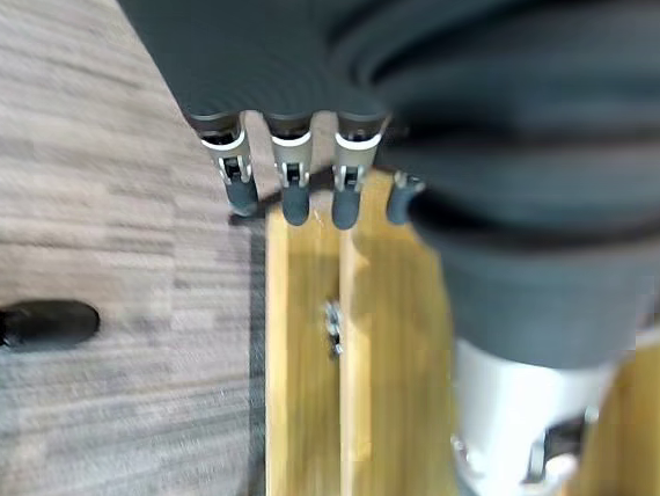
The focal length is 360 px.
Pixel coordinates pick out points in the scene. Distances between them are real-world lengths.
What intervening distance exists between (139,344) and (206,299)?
110mm

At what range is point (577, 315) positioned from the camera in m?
0.059

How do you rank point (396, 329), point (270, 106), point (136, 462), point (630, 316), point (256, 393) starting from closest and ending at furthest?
point (630, 316) < point (270, 106) < point (396, 329) < point (136, 462) < point (256, 393)

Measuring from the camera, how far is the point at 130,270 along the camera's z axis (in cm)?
52.6

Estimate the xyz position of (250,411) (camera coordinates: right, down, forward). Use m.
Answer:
(-0.133, 0.276, 0.591)

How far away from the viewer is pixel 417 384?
40.7 centimetres

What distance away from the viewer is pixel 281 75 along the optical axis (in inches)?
2.89

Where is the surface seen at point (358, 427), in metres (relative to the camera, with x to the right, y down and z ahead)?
(0.030, 0.190, 0.366)

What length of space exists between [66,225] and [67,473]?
0.321m

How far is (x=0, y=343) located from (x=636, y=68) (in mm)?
572

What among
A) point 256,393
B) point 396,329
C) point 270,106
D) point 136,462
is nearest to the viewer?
point 270,106

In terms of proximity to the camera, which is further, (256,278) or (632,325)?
(256,278)

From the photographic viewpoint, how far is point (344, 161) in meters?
0.141

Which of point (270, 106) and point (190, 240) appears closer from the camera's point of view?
point (270, 106)

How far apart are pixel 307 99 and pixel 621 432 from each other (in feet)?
1.413

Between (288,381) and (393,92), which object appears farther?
(288,381)

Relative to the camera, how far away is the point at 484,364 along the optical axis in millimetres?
77

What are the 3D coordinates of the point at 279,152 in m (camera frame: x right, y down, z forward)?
(-0.020, -0.038, 0.149)

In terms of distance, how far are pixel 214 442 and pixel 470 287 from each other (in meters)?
0.607

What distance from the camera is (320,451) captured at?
53.9 cm

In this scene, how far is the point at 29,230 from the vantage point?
0.475 meters

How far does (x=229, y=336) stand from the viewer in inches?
23.05

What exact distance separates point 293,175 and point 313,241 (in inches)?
16.13
